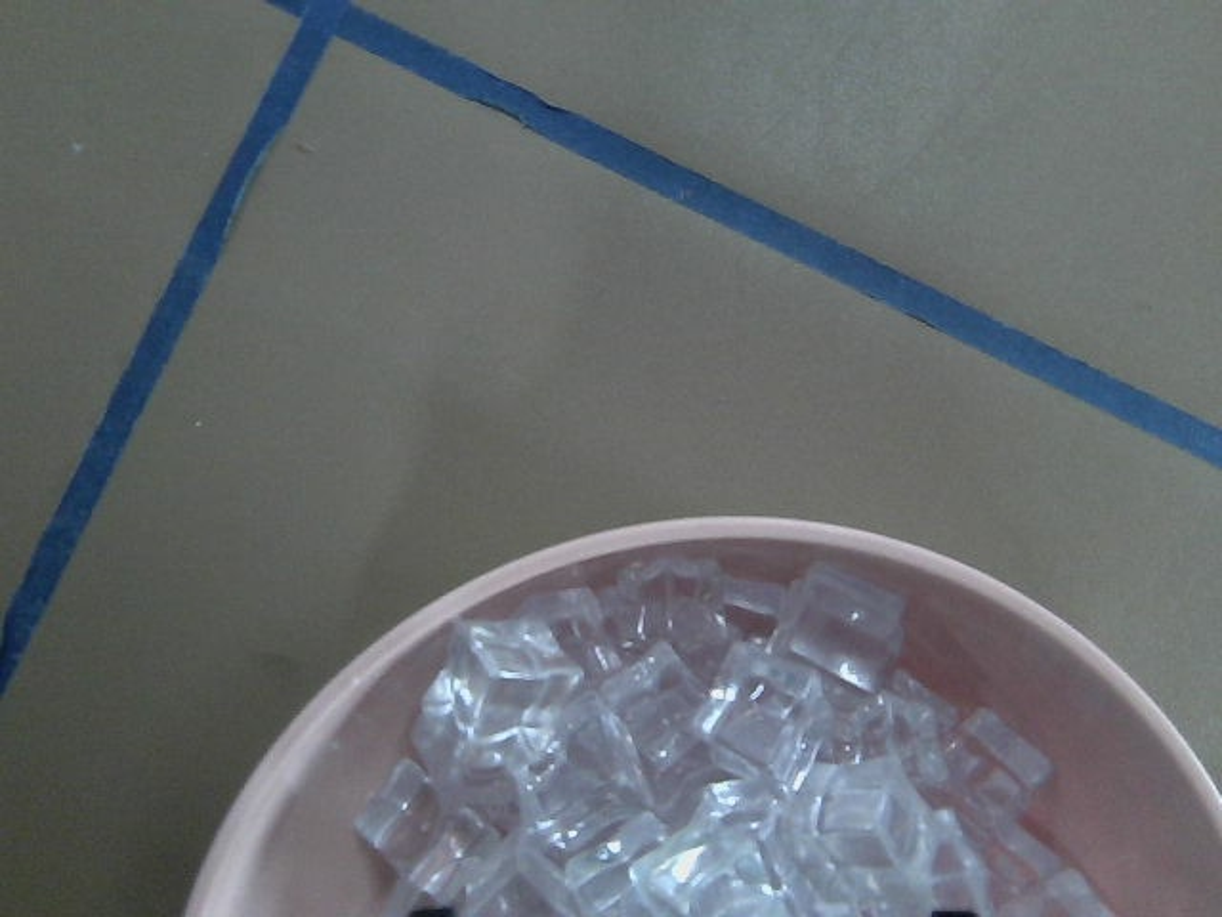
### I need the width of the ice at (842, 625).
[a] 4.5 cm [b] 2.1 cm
b

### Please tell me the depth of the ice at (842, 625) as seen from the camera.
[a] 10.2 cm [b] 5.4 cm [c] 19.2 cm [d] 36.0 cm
c

